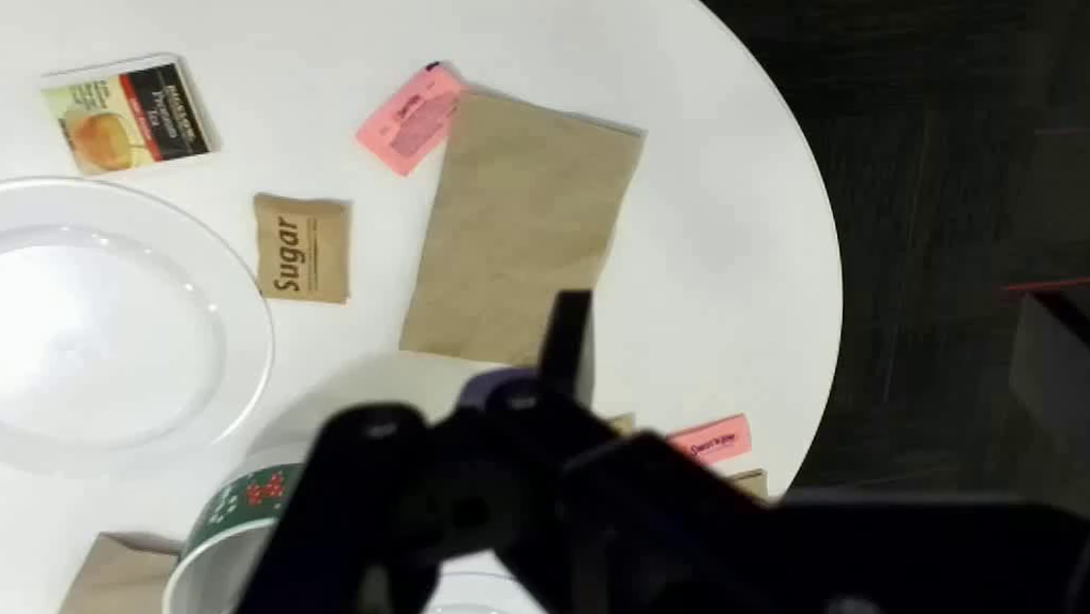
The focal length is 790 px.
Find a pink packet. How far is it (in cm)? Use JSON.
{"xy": [411, 122], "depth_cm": 42.6}
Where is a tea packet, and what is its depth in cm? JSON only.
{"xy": [123, 118], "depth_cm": 39.4}
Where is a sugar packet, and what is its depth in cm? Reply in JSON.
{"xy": [304, 253], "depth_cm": 44.0}
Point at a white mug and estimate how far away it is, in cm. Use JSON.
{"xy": [243, 502], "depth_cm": 41.8}
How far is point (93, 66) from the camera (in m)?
0.384
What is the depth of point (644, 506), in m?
0.086
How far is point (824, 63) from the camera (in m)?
1.260
